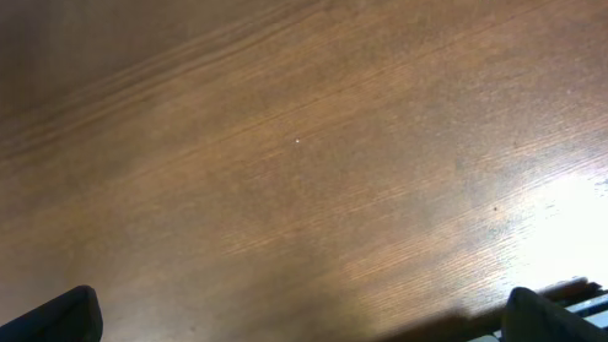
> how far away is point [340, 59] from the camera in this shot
approx. 0.369m
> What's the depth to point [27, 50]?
approx. 0.403m
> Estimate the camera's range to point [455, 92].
approx. 0.359m
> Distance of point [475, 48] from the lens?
approx. 0.355m
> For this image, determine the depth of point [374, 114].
approx. 0.368m
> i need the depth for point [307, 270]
approx. 0.383m
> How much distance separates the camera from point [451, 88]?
approx. 0.359m
